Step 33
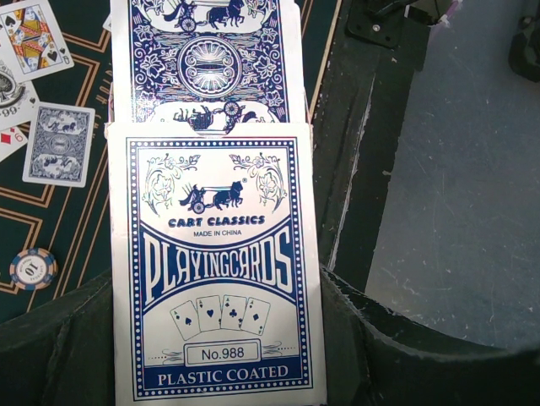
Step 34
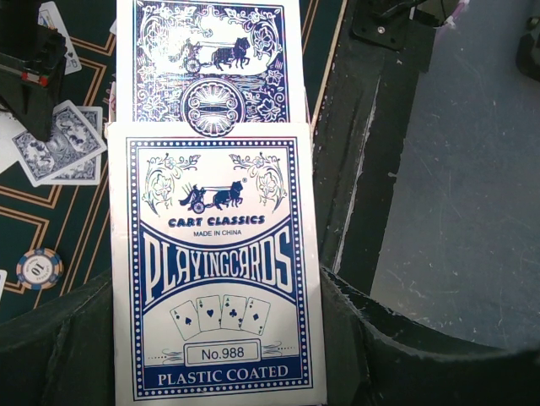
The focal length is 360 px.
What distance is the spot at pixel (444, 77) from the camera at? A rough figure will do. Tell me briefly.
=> Around 488 millimetres.
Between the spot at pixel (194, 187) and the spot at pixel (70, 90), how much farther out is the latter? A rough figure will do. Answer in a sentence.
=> That's about 274 millimetres.
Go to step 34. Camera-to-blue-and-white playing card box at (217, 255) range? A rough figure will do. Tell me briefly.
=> Roughly 109 millimetres.
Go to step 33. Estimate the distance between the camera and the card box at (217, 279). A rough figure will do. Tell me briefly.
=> About 108 millimetres from the camera.
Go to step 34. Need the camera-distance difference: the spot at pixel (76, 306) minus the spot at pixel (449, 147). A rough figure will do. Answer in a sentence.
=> Depth difference is -390 millimetres.
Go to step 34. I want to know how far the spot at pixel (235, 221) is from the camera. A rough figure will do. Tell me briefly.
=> Maybe 112 millimetres.
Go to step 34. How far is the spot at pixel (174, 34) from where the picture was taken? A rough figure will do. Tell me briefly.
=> Roughly 119 millimetres.
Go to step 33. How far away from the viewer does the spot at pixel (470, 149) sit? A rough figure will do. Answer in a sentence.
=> That's 488 millimetres.
